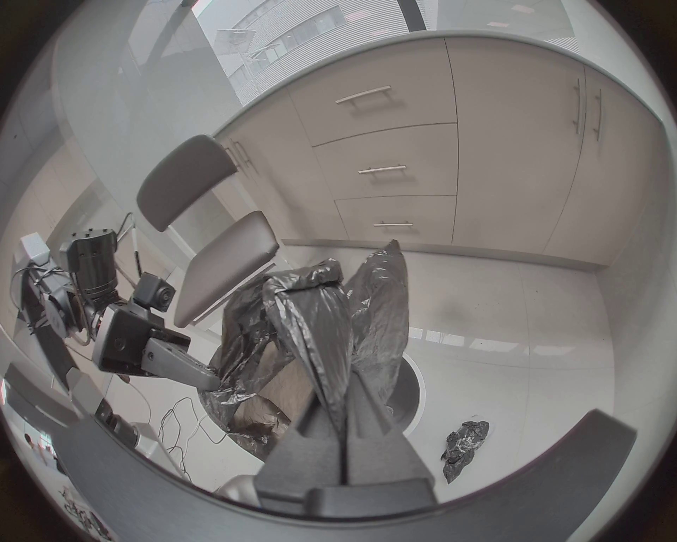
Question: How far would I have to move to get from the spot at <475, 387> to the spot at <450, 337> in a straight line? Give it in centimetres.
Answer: Roughly 18.6 centimetres

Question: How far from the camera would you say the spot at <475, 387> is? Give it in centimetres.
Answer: Roughly 42.0 centimetres

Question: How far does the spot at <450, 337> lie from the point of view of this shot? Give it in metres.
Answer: Roughly 0.547 metres

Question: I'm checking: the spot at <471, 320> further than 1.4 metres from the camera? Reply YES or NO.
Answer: NO

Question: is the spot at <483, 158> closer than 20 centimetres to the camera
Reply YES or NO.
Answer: NO

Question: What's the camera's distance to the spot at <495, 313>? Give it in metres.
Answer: Roughly 0.527 metres

